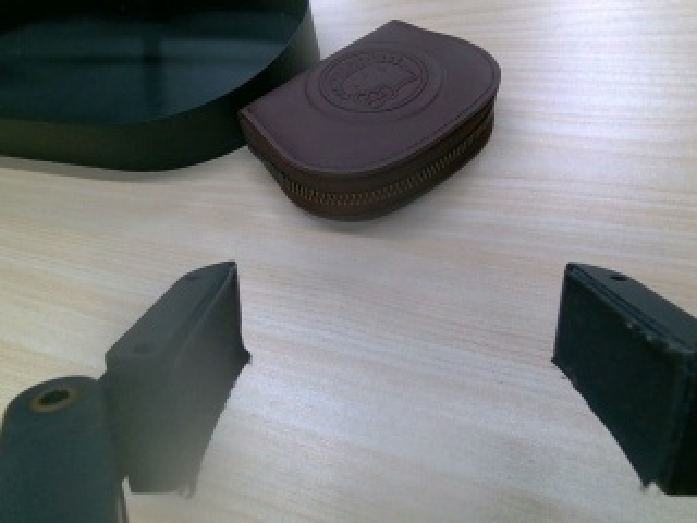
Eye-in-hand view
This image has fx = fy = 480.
(1) What's the camera depth reading for the brown zip pouch? Answer in millimeters. Tell me briefly.
Solution: Roughly 188mm from the viewpoint.
(2) how wide the brown zip pouch is? Answer in millimeters. Answer in a sentence.
Solution: It's about 108mm across.
